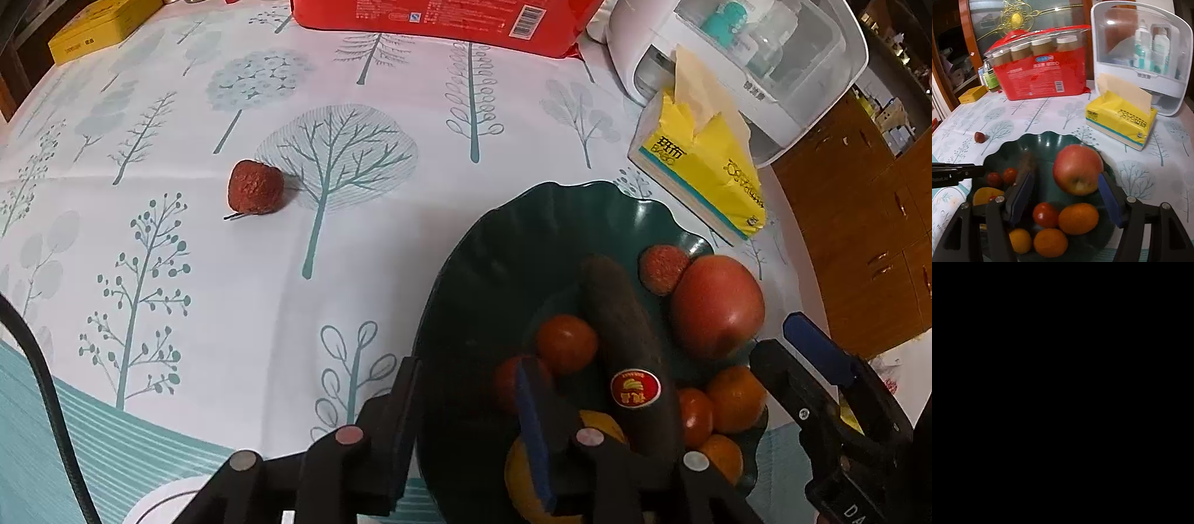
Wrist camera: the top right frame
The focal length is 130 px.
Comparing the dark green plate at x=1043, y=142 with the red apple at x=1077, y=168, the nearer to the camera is the red apple.
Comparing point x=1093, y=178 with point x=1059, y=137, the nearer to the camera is point x=1093, y=178.
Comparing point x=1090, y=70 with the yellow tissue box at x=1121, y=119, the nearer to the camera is the yellow tissue box at x=1121, y=119.
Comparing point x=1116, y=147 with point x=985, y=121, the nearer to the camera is point x=1116, y=147.
